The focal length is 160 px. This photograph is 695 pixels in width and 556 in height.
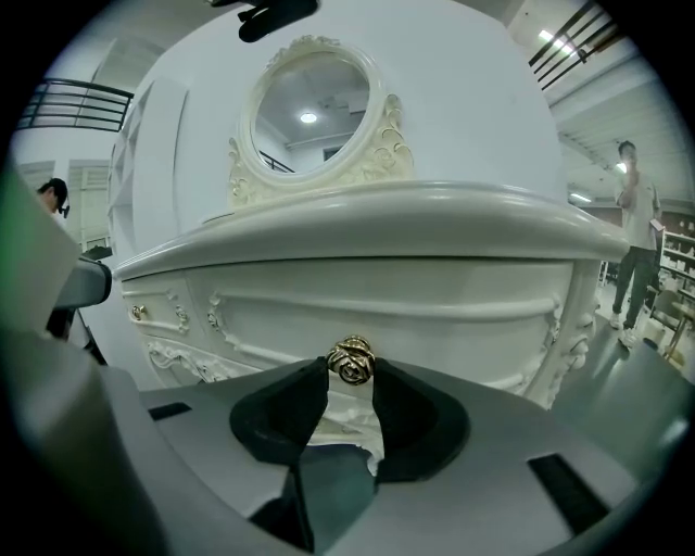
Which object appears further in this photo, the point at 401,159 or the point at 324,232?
the point at 401,159

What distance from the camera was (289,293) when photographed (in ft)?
0.35

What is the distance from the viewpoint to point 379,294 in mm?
96

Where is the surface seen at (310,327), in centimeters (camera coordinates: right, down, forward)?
(-2.8, 3.4, 11.1)

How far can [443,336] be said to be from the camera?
0.09 meters

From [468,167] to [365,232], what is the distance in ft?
1.83

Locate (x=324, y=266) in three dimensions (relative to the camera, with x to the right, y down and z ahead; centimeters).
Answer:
(-1.6, -0.8, 9.6)

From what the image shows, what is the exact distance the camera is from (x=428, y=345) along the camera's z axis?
98mm

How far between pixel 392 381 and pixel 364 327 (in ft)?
0.12

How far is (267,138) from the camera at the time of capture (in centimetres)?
46.0

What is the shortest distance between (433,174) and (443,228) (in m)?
0.48

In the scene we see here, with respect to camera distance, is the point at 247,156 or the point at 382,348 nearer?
the point at 382,348

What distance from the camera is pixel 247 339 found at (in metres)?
0.13

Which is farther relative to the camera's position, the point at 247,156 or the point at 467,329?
the point at 247,156

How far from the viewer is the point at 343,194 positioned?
0.08m

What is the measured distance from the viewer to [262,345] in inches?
4.89

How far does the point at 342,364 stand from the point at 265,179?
602 millimetres

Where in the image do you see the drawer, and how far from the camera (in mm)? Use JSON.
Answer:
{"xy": [434, 316], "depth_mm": 91}
